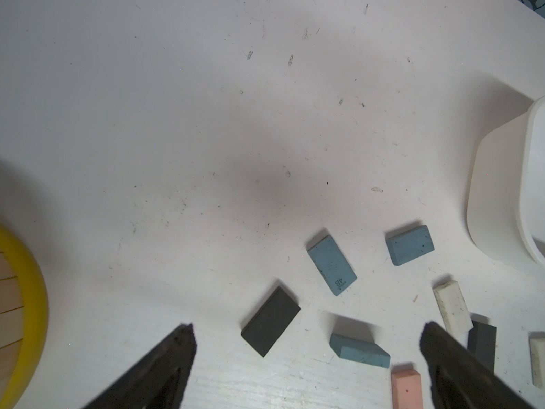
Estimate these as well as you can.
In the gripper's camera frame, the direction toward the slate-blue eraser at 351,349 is down.
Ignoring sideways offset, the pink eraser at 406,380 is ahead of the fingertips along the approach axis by 5.4 cm.
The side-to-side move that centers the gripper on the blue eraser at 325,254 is 1.8 cm right.
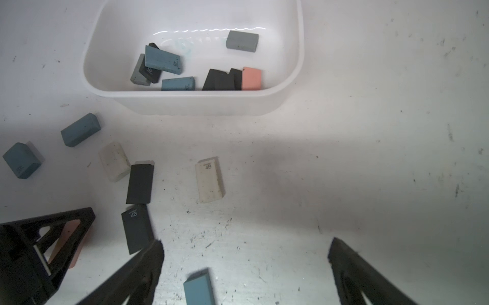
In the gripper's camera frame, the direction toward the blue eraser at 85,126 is up.
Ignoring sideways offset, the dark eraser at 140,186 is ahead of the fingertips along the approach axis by 10.2 cm.
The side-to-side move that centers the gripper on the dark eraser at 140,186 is 12.7 cm left.
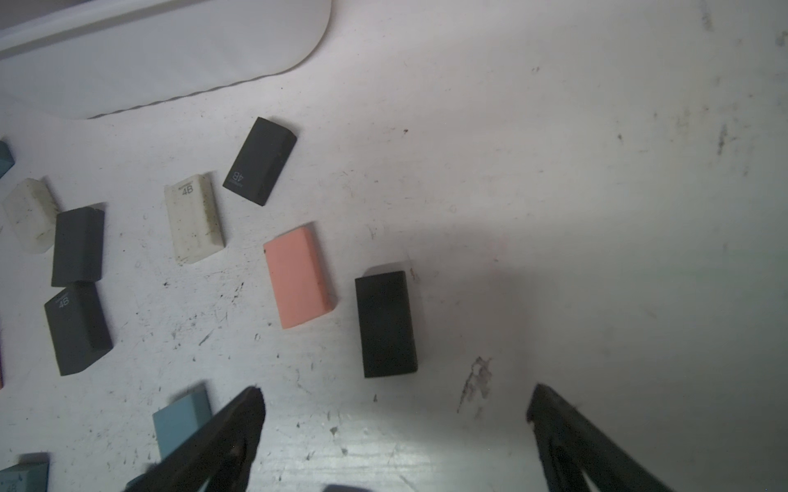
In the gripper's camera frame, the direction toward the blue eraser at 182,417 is down.
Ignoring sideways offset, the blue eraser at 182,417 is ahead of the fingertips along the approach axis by 2.6 cm.
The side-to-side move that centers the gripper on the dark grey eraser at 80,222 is 20.0 cm left.
